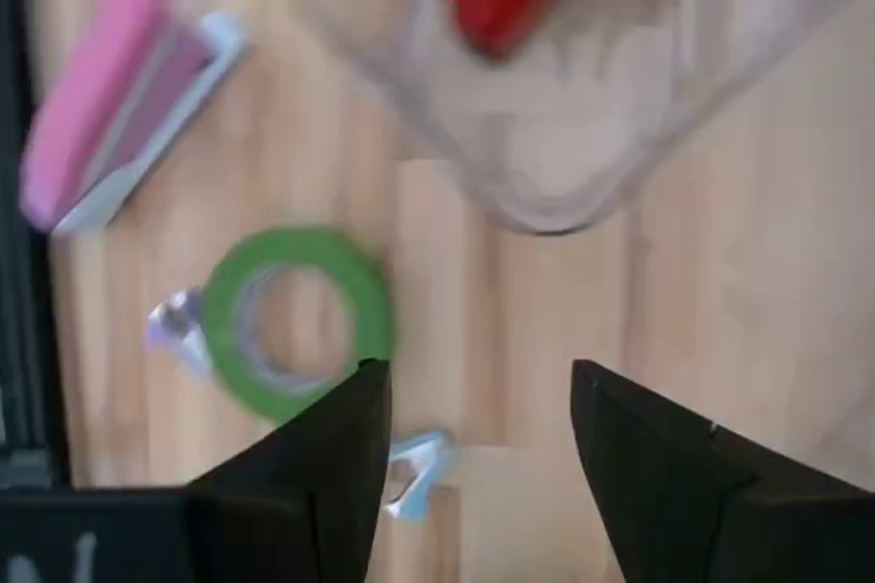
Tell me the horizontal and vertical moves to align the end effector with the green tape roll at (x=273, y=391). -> 0.113 m to the left; 0.111 m down
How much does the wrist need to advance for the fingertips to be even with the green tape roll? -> 0.188 m
